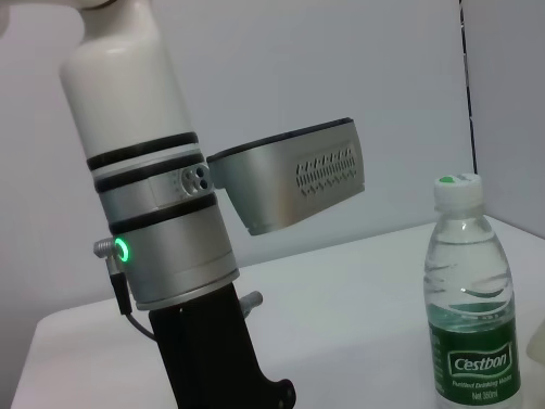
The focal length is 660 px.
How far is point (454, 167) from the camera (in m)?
0.948
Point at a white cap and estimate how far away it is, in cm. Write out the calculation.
Pixel: (459, 191)
Opposite edges: (434, 195), (480, 190)
Apparent size = √((480 − 434)² + (195 − 190)²) = 46 px
Physical size ≈ 3.0 cm
Depth = focal length × physical size / apparent size = 660 × 3.0 / 46 = 43.0 cm
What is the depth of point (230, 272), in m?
0.350
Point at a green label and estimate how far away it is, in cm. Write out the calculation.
Pixel: (476, 363)
Opposite edges: (434, 365), (517, 362)
Apparent size = √((517 − 434)² + (365 − 362)²) = 83 px
Physical size ≈ 5.5 cm
Depth = focal length × physical size / apparent size = 660 × 5.5 / 83 = 43.7 cm
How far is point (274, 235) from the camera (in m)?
0.896
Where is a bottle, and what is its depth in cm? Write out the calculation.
Pixel: (469, 291)
Opposite edges: (427, 312), (513, 303)
Apparent size = √((513 − 427)² + (312 − 303)²) = 86 px
Physical size ≈ 5.8 cm
Depth = focal length × physical size / apparent size = 660 × 5.8 / 86 = 44.5 cm
